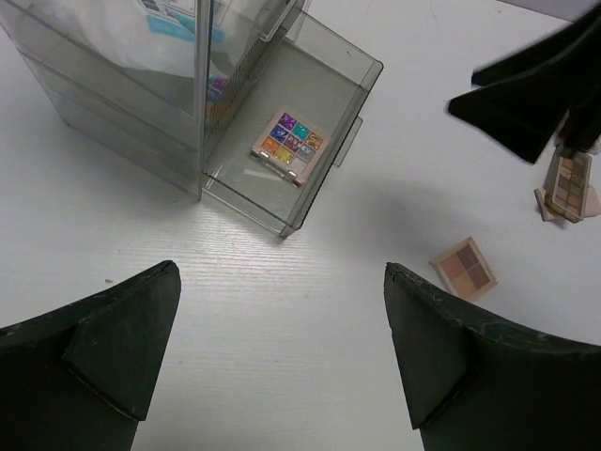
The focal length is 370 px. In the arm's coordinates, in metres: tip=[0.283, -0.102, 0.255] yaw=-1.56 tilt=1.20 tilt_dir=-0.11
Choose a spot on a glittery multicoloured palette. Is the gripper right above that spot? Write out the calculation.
Glittery multicoloured palette: at (291, 145)
Spot straight below the gripper: (219, 312)
Error right in the picture ≈ 0.070 m
Error up in the picture ≈ 0.190 m
Picture right, in the arm's axes = (cos(yaw), sin(yaw)) = (cos(-1.56), sin(-1.56)) = (0.011, -1.000)
Picture up, in the arm's axes = (-sin(yaw), cos(yaw)) = (1.000, 0.011)
Move = error right × picture right + error up × picture up = 0.070 × (0.011, -1.000) + 0.190 × (1.000, 0.011) = (0.191, -0.068) m
Target = tip + move = (0.283, -0.102) + (0.191, -0.068) = (0.474, -0.170) m
Length of the move = √(0.191² + (-0.068)²) = 0.203 m
Lined up (within 0.02 m)? 0.203 ≥ 0.02, so no
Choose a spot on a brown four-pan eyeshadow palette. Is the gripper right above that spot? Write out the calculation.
Brown four-pan eyeshadow palette: at (462, 268)
Spot straight below the gripper: (219, 312)
Error right in the picture ≈ 0.295 m
Error up in the picture ≈ 0.059 m
Picture right, in the arm's axes = (cos(yaw), sin(yaw)) = (cos(-1.56), sin(-1.56)) = (0.011, -1.000)
Picture up, in the arm's axes = (-sin(yaw), cos(yaw)) = (1.000, 0.011)
Move = error right × picture right + error up × picture up = 0.295 × (0.011, -1.000) + 0.059 × (1.000, 0.011) = (0.062, -0.294) m
Target = tip + move = (0.283, -0.102) + (0.062, -0.294) = (0.345, -0.396) m
Length of the move = √(0.062² + (-0.294)²) = 0.300 m
Lined up (within 0.02 m)? 0.300 ≥ 0.02, so no
